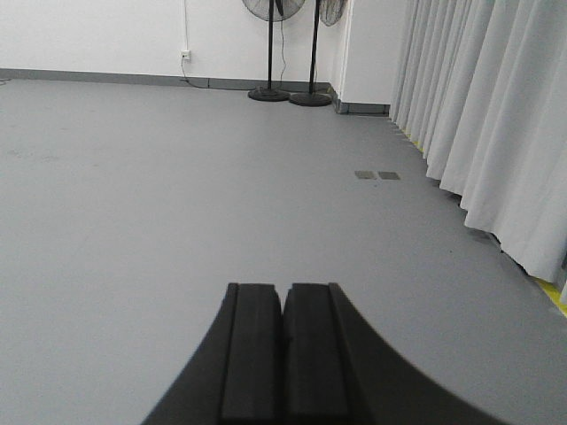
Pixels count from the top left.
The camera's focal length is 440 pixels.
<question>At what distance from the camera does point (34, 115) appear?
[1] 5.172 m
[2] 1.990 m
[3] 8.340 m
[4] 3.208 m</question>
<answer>4</answer>
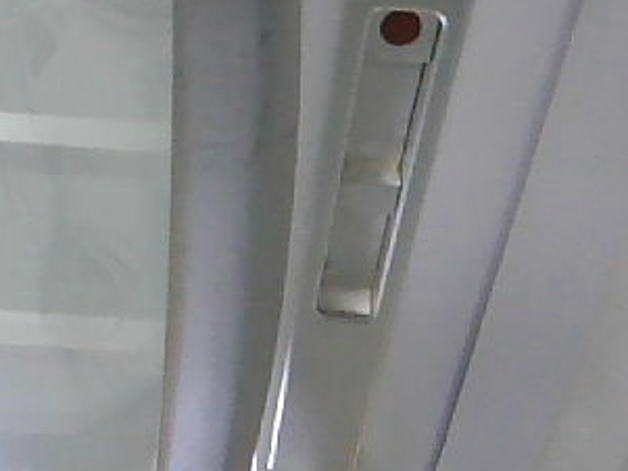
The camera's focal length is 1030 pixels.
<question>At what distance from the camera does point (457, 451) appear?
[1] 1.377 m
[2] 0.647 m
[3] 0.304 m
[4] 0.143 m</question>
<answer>3</answer>
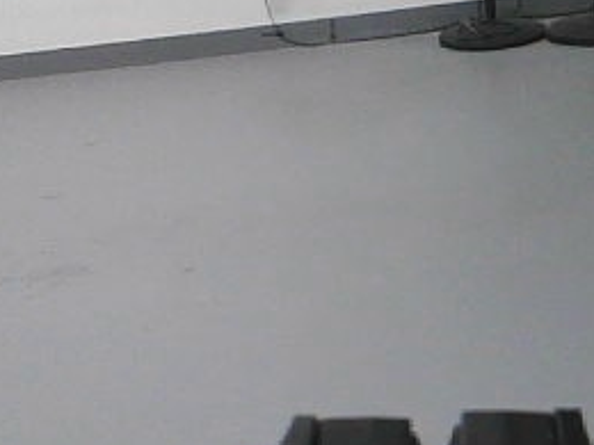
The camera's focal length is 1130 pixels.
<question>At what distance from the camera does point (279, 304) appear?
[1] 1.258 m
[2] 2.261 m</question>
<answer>2</answer>
